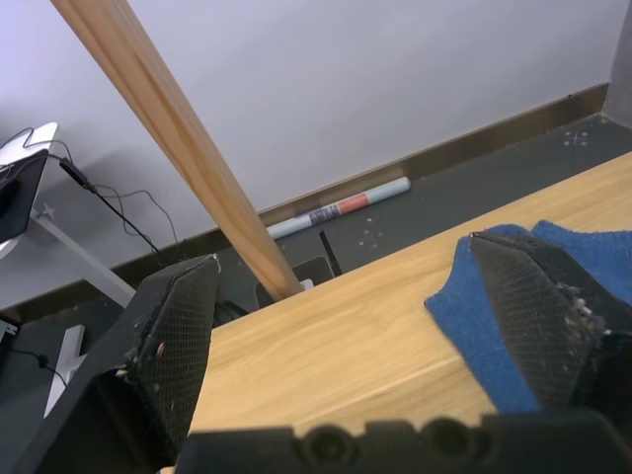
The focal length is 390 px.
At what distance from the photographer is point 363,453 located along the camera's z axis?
0.05m

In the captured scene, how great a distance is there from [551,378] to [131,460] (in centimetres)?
8.1

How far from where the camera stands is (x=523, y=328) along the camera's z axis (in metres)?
0.08

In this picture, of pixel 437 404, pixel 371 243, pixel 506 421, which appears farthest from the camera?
pixel 371 243

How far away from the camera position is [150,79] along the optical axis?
0.654ft

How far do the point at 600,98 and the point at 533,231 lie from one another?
4.104 feet

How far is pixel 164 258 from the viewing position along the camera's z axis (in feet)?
4.31

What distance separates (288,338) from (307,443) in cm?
27.3

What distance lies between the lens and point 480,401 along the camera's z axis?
24.4cm

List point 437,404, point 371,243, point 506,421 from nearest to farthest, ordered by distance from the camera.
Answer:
point 506,421, point 437,404, point 371,243

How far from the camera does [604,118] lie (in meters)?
1.22

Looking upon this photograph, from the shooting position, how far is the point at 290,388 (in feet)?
0.95

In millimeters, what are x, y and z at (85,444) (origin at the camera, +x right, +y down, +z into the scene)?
(-39, 35, 64)

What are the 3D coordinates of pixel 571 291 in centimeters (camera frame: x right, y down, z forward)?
(4.5, 1.0, 6.9)

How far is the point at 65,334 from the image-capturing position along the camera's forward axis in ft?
4.12

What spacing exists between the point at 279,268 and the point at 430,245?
126mm

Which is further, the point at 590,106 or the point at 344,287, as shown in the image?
the point at 590,106

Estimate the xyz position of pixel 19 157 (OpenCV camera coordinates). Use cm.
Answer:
(-63.3, -16.7, 80.8)

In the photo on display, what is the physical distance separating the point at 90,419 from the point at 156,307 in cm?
2.1

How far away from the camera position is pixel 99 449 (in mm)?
66

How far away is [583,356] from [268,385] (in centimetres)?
26.5

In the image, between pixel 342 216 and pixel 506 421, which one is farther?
pixel 342 216
